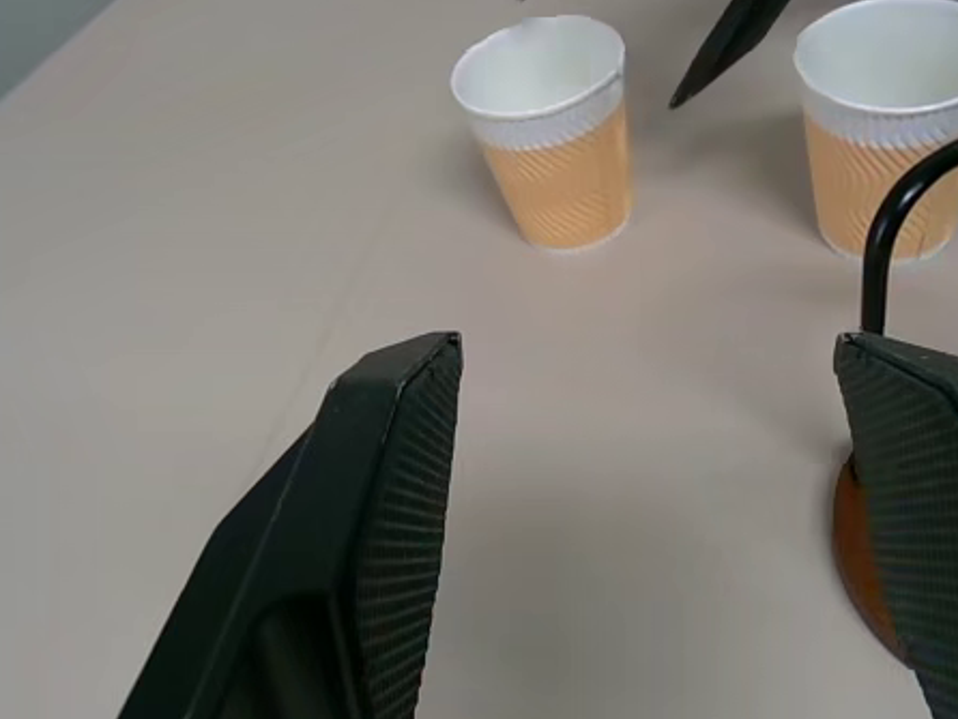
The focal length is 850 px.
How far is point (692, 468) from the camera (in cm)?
30.2
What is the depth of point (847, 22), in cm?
33.1
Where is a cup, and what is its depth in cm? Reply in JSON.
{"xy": [540, 86], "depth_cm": 39.0}
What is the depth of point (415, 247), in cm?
41.7
